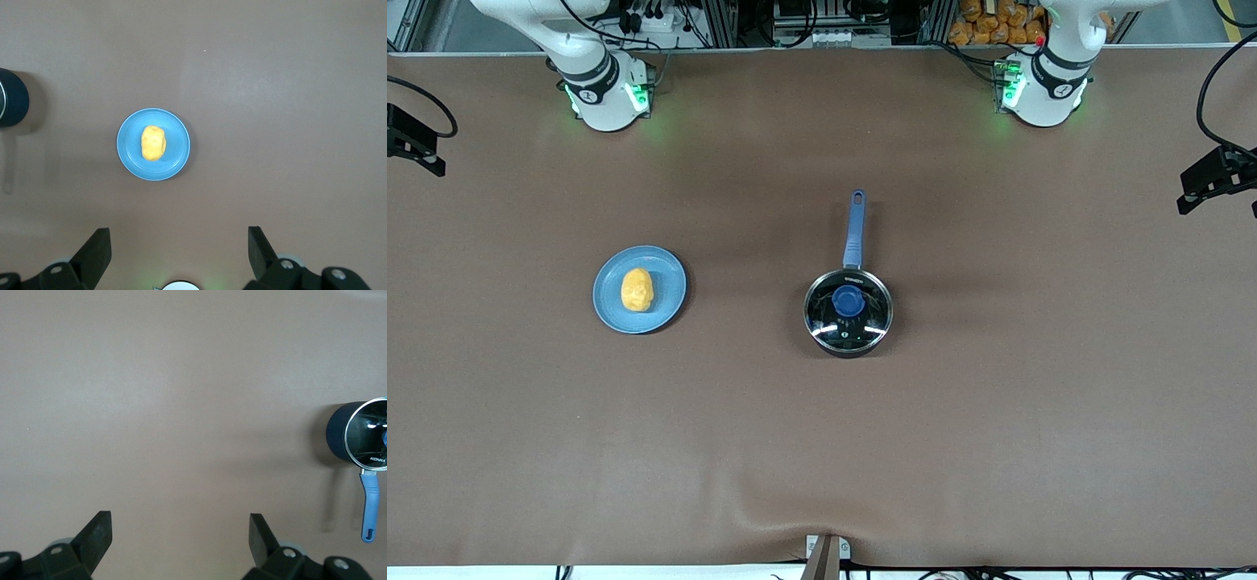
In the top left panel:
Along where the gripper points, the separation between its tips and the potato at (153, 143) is 43.5cm.
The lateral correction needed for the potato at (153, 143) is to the left.
